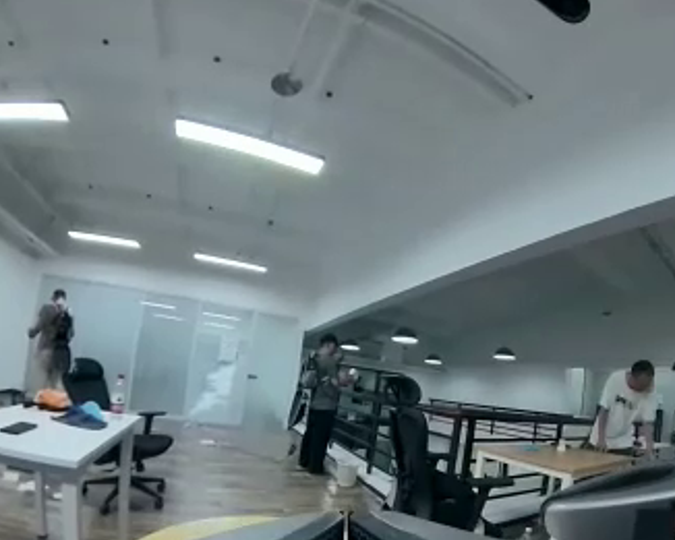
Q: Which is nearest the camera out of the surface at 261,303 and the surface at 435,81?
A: The surface at 435,81
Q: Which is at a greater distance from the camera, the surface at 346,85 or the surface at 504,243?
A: The surface at 346,85
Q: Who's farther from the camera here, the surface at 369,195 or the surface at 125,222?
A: The surface at 125,222
